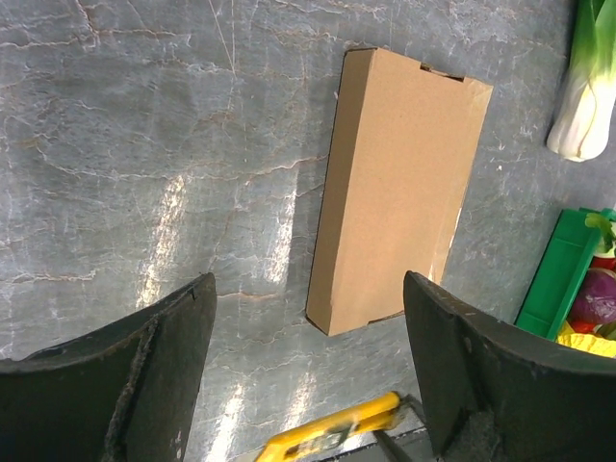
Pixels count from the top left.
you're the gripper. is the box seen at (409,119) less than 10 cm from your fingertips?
nope
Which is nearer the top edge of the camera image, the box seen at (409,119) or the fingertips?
the box seen at (409,119)
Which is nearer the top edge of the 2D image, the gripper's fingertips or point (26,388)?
the gripper's fingertips
